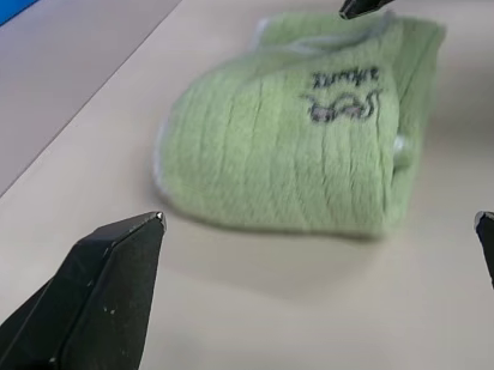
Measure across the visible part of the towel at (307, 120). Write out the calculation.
Real size ≈ 13.2 cm
Edge pixels: (172, 112), (423, 128)
Size in pixels = √((423 − 172)² + (128 − 112)²) = 252 px
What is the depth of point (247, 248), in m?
0.24
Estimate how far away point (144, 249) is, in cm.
9.1
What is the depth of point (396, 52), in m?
0.26
